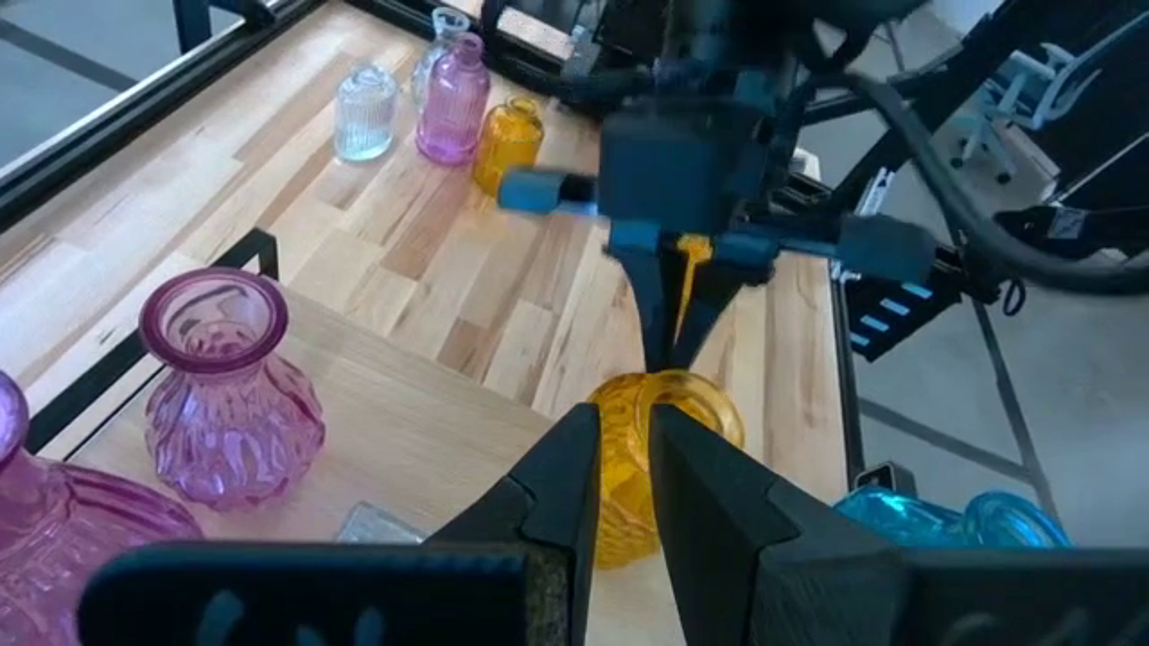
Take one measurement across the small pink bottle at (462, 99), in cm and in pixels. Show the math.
True span ≈ 5.8 cm
Edge pixels: (427, 92), (485, 105)
Span in pixels = sqrt((485 - 427)^2 + (105 - 92)^2) = 59 px
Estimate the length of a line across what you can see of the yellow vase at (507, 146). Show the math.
True span ≈ 6.0 cm
Edge pixels: (480, 139), (537, 154)
Span in pixels = sqrt((537 - 480)^2 + (154 - 139)^2) = 59 px
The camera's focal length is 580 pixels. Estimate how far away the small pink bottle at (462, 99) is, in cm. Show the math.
Depth = focal length * true span / span in pixels = 580 * 5.8 / 59 = 57.0 cm
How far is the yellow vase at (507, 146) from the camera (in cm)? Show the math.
Depth = focal length * true span / span in pixels = 580 * 6.0 / 59 = 59.0 cm
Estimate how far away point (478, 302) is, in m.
0.53
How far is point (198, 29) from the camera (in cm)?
63.0
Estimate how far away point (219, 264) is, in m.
0.26
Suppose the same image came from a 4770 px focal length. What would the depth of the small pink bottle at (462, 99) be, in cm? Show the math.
Depth = focal length * true span / span in pixels = 4770 * 5.8 / 59 = 468.9 cm
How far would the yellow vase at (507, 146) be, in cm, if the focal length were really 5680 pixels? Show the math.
Depth = focal length * true span / span in pixels = 5680 * 6.0 / 59 = 577.6 cm
